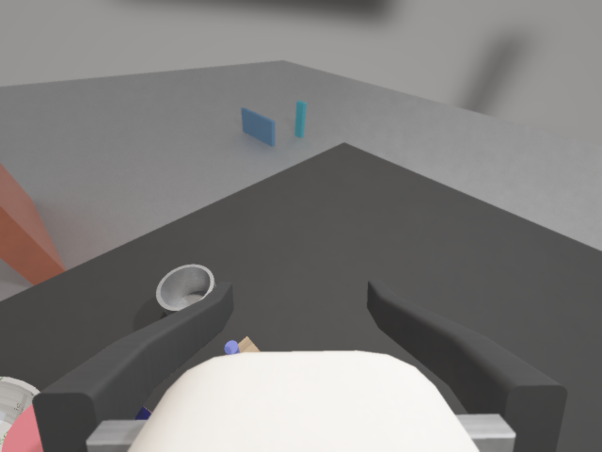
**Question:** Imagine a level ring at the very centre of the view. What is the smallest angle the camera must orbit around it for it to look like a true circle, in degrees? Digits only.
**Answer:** 47

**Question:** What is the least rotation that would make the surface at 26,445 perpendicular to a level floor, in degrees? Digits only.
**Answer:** 90

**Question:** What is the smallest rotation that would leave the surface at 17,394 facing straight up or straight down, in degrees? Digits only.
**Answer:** 43

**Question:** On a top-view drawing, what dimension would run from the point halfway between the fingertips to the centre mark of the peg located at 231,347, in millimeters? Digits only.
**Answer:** 46

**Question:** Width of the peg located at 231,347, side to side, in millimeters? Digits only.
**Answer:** 9

